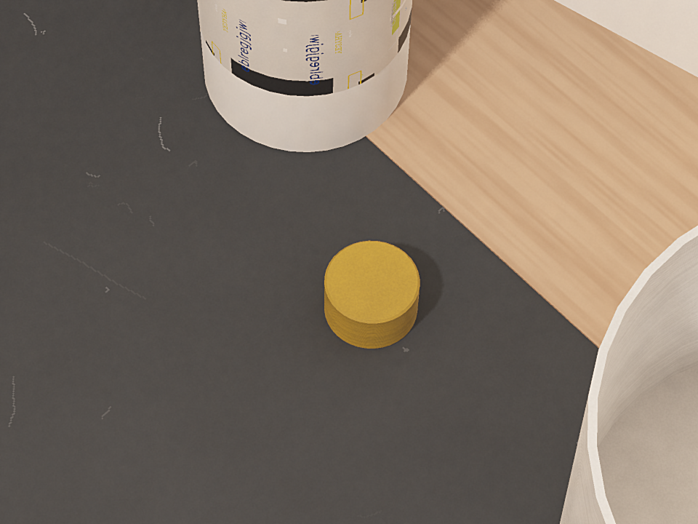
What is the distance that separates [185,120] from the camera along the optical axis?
2.542 ft

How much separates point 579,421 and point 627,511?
0.138 feet

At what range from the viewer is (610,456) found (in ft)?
2.271

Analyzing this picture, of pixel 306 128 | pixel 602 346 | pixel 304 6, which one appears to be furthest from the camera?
pixel 306 128

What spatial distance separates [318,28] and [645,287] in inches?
6.75

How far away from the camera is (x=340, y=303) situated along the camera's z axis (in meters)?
0.705

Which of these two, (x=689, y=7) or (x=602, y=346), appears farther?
(x=689, y=7)

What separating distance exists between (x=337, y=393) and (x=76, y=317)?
10.9cm

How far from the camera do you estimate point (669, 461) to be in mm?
692

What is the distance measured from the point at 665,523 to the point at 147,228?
0.785ft

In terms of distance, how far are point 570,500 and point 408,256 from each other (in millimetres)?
134

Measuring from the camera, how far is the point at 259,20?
0.695 meters

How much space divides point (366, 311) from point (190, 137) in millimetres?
123

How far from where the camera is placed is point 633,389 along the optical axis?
68.8 cm

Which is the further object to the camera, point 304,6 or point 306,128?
point 306,128

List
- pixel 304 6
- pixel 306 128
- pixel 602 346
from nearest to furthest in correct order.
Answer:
pixel 602 346 < pixel 304 6 < pixel 306 128

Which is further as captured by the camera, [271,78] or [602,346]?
[271,78]

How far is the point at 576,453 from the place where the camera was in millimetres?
612

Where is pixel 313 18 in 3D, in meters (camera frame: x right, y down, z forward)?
(-0.013, -0.092, 0.689)

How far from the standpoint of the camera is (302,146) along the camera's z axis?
0.763 m

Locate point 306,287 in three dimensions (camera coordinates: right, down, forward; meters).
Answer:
(-0.017, 0.010, 0.734)

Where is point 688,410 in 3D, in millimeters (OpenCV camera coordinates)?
(131, 57, 703)

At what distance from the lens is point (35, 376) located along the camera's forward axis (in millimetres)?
712
